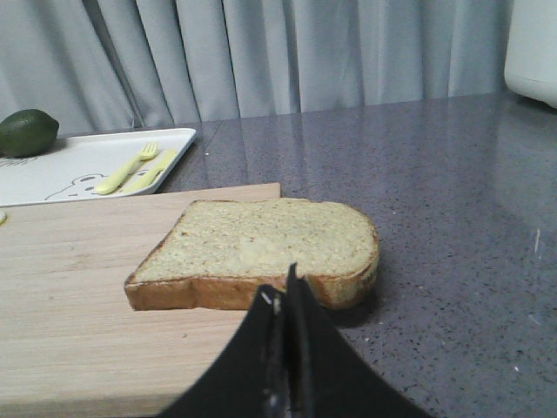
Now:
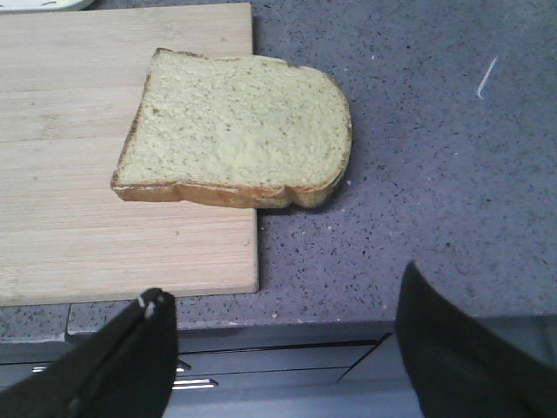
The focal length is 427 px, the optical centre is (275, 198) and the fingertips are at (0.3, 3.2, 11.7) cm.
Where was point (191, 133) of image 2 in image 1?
[214, 244]
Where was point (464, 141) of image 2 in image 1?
[506, 263]
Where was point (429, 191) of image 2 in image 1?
[480, 303]
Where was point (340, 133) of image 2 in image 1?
[366, 239]
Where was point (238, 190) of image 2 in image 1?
[257, 279]
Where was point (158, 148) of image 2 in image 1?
[180, 256]
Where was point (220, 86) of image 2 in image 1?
[247, 216]
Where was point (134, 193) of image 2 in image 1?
[147, 292]
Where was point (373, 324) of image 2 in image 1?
out of view
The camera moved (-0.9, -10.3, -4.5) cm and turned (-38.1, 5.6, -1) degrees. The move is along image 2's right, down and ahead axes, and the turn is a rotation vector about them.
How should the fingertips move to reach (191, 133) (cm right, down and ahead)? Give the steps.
In image 1: (214, 244)
Lens distortion: small
Without the rotation = (214, 244) rotated by (38.1, -5.6, 1) degrees = (156, -73)
Parallax in y = -73 - 133 = -206 px
Pixels from centre = -73 - 198 = -271 px
Depth = (focal length · move down - pixels from centre · move ahead) / parallax = (427 · (-10.3) - (-271) · (-4.5)) / (-206) = (-4398.1 - 1219.5) / (-206) = -5617.6 / (-206) = 27.3 cm
Right of the camera = (x - centre x) · depth / focal length = (191 - 275) · 27.3 / 427 = -5.4 cm
Down from the camera = (y - centre y) · depth / focal length = (133 - 198) · 27.3 / 427 = -4.2 cm
Offset = (right, down, depth) - fingertips = (-5.4, -4.2, 27.3) - (0.3, 3.2, 11.7) = (-5.7, -7.4, 15.6) cm
If I closed now, would that point be between the fingertips? no
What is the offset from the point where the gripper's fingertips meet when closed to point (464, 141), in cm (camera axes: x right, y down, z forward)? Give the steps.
In image 1: (506, 263)
Lens distortion: small
Without the rotation = (506, 263) rotated by (38.1, -5.6, 1) degrees = (480, -34)
Parallax in y = -34 - 141 = -175 px
Pixels from centre = -34 - 198 = -232 px
Depth = (focal length · move down - pixels from centre · move ahead) / parallax = (427 · (-10.3) - (-232) · (-4.5)) / (-175) = (-4398.1 - 1044) / (-175) = -5442.1 / (-175) = 31.1 cm
Right of the camera ≈ 13.6 cm
Down from the camera ≈ -4.1 cm
Offset = (right, down, depth) - fingertips = (13.6, -4.1, 31.1) - (0.3, 3.2, 11.7) = (13.3, -7.3, 19.4) cm
If I closed now, would that point be between the fingertips? no
